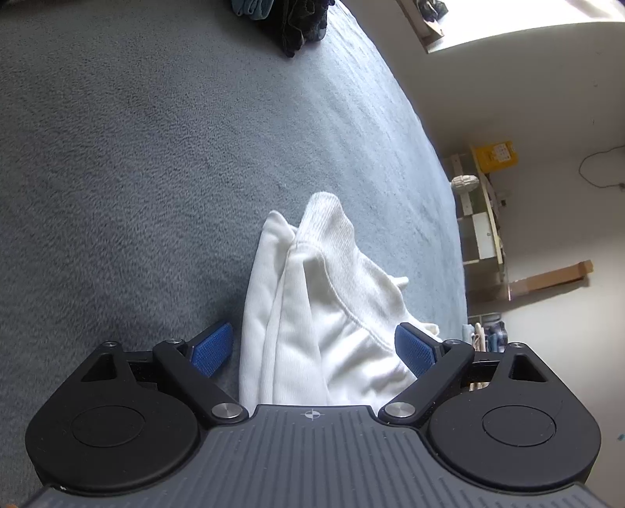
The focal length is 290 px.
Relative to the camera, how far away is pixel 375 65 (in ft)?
1.784

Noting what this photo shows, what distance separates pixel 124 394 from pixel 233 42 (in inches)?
9.42

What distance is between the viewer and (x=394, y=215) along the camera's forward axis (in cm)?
38.4

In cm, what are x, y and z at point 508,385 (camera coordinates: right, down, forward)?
(5.3, 3.5, 6.2)

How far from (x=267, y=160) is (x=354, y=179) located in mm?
130

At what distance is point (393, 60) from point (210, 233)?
1524 millimetres

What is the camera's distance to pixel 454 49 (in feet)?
3.556

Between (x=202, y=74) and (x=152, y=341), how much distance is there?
15.8 cm

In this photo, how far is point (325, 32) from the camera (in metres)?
0.352

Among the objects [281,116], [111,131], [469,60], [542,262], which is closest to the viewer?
[111,131]

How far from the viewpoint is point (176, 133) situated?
0.431ft

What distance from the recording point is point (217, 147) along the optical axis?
154 millimetres

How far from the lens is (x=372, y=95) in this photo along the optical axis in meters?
0.453

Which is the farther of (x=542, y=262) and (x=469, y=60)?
(x=542, y=262)

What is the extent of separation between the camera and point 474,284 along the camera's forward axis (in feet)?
5.559

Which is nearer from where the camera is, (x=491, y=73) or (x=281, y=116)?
(x=281, y=116)

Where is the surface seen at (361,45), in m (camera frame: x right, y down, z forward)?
(0.102, -0.455, 0.501)

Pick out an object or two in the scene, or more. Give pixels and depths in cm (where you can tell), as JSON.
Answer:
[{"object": "white garment", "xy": [312, 312]}, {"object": "grey-blue bedspread", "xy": [136, 176], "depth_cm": 11.1}]
